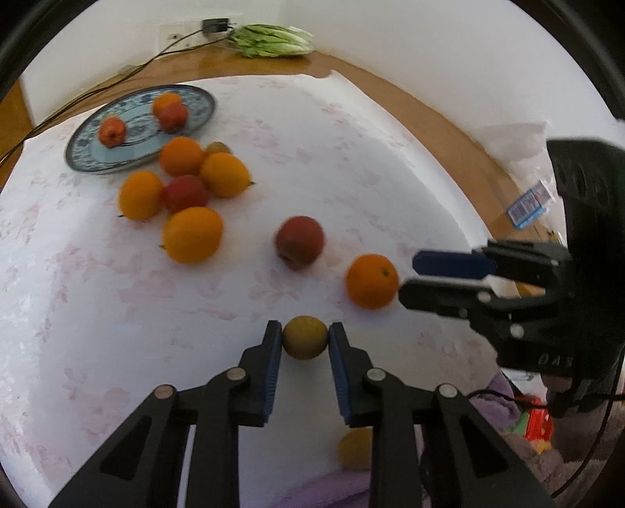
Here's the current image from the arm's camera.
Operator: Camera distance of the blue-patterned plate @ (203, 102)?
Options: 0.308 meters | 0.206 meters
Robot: 0.206 meters
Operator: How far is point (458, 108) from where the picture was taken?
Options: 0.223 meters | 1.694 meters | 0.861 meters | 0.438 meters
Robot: 0.438 meters
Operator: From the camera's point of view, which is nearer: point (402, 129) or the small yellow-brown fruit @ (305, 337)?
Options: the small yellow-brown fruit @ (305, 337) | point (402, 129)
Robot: the small yellow-brown fruit @ (305, 337)
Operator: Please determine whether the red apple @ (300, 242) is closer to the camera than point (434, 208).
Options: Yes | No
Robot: Yes
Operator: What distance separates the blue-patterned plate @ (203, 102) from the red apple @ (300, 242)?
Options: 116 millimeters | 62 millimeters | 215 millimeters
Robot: 215 millimeters
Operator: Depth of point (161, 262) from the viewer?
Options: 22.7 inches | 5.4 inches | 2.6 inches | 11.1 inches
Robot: 5.4 inches
